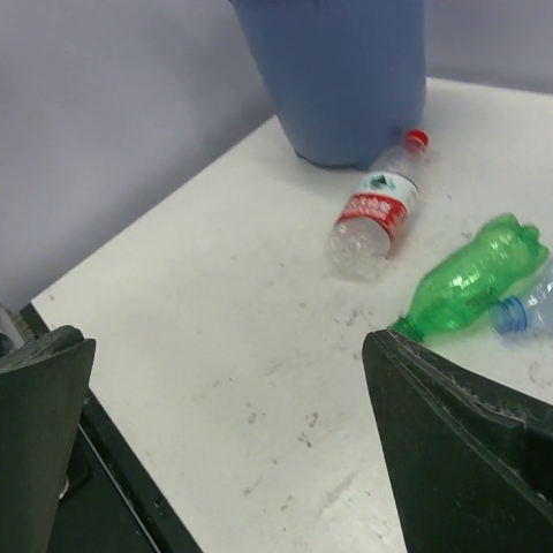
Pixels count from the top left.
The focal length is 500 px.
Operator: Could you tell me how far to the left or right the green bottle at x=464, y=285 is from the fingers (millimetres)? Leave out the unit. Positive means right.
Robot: +210
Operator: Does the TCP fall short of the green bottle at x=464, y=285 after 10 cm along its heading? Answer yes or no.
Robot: yes
